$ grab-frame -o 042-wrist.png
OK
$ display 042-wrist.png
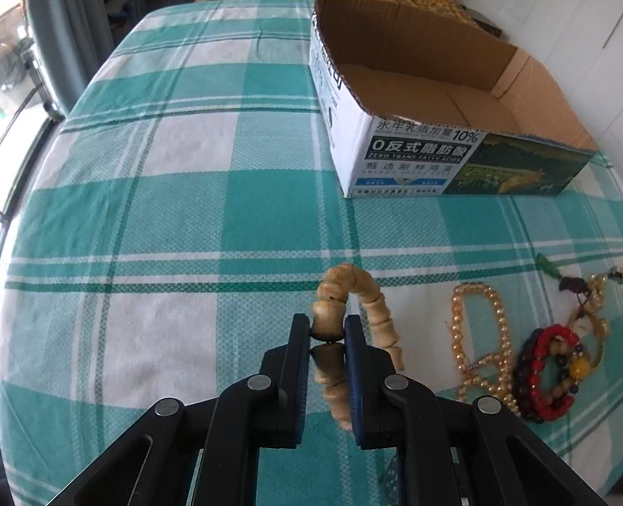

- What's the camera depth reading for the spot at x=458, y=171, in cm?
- approximately 20.9 cm
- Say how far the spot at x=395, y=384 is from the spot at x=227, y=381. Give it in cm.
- approximately 11.5 cm
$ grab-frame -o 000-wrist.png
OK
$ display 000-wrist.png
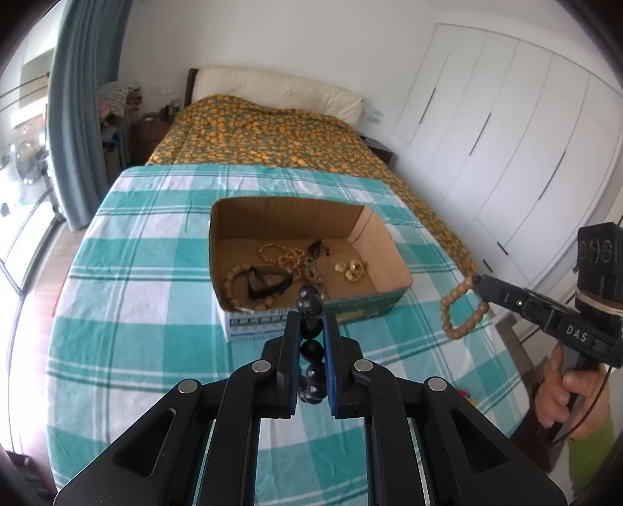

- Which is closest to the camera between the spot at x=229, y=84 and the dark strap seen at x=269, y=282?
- the dark strap seen at x=269, y=282
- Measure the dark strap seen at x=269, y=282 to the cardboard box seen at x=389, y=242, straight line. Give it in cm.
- approximately 21.8 cm
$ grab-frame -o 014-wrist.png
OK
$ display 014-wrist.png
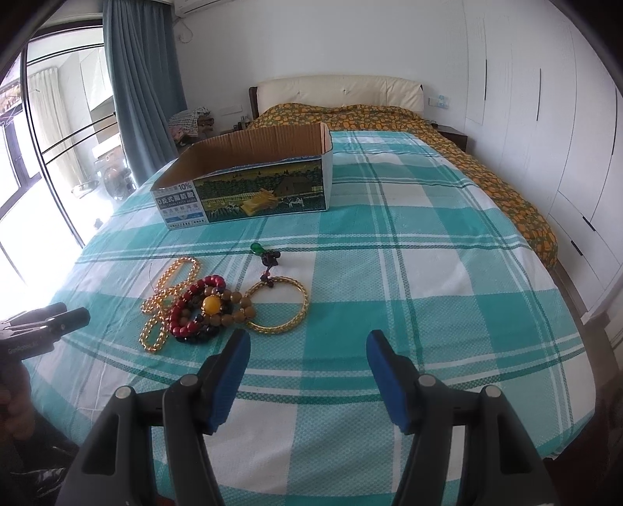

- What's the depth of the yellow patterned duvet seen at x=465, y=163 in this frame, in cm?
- approximately 112.8 cm
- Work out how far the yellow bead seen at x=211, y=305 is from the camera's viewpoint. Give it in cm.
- approximately 20.0 cm
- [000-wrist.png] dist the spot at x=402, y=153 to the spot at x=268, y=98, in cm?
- approximately 163.8 cm
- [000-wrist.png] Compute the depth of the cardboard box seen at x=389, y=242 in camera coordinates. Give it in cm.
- approximately 40.9 cm
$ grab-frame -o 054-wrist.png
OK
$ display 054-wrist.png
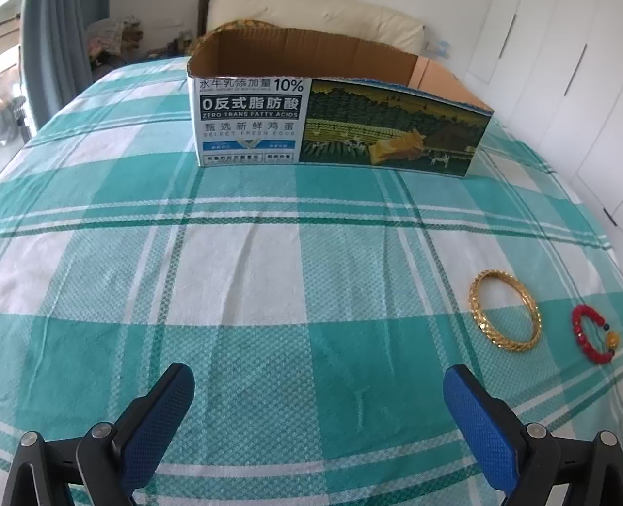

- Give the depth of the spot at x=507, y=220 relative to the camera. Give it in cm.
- approximately 25.8 cm
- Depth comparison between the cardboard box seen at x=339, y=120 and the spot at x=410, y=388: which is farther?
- the cardboard box seen at x=339, y=120
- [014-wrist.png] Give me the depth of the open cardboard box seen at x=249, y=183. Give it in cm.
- approximately 30.3 cm
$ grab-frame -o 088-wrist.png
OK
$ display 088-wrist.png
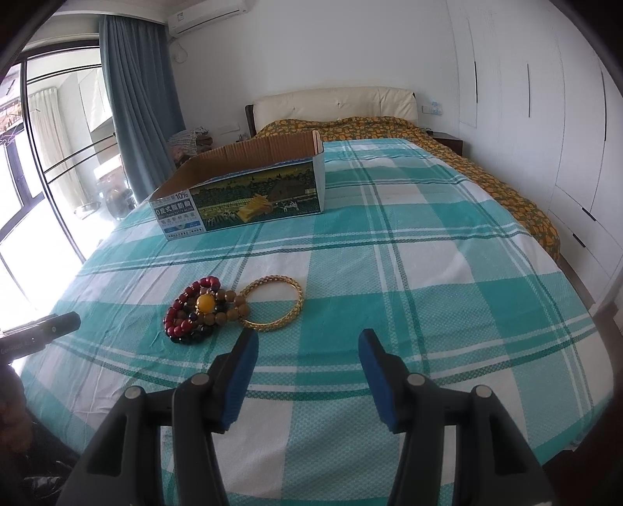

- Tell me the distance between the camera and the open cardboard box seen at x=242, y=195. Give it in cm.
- approximately 31.7 cm
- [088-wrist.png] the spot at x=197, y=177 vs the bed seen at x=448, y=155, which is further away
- the bed seen at x=448, y=155
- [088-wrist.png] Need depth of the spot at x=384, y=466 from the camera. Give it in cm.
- approximately 10.4 cm
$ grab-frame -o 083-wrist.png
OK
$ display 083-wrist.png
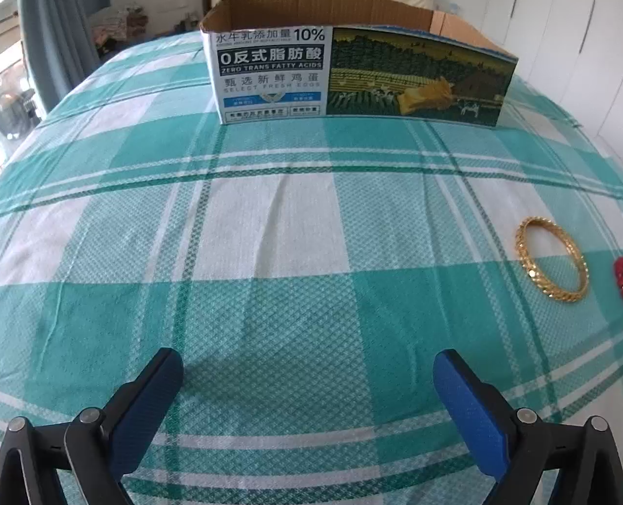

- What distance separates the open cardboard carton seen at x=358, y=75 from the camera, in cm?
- approximately 20.2 cm
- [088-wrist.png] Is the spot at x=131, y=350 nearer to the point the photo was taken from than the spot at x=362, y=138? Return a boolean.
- true
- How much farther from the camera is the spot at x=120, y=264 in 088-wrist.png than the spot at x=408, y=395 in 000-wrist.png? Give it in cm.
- 27.1 cm
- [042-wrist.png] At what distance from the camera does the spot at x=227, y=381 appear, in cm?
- approximately 15.8 cm
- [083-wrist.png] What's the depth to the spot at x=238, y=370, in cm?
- approximately 11.0 cm
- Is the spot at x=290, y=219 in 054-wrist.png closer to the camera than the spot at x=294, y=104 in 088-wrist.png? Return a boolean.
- true
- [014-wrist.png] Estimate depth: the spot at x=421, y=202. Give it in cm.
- approximately 33.6 cm
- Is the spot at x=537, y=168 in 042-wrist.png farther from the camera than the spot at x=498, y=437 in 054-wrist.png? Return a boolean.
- true
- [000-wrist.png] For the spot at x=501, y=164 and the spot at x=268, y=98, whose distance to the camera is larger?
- the spot at x=268, y=98
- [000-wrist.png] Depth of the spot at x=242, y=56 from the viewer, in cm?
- approximately 155.1 cm
